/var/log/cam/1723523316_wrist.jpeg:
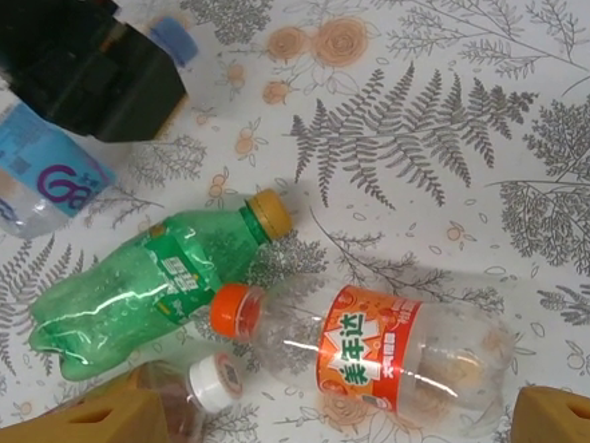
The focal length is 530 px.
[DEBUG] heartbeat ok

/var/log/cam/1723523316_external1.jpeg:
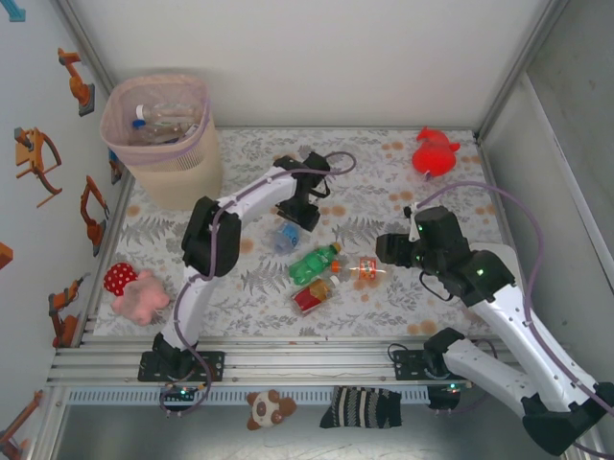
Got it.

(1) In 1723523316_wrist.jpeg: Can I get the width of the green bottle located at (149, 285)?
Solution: Around 5.5cm across.
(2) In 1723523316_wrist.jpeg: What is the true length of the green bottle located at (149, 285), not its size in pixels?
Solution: Roughly 15.9cm at its longest.
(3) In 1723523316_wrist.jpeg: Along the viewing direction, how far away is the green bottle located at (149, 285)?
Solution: Roughly 29.3cm.
